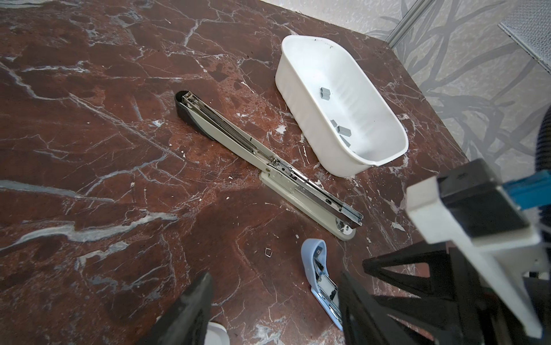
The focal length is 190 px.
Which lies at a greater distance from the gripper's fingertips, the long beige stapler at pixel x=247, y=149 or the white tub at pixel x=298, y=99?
The white tub

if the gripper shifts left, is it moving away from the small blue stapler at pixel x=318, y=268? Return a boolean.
True

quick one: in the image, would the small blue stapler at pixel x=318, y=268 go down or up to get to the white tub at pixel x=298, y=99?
Up

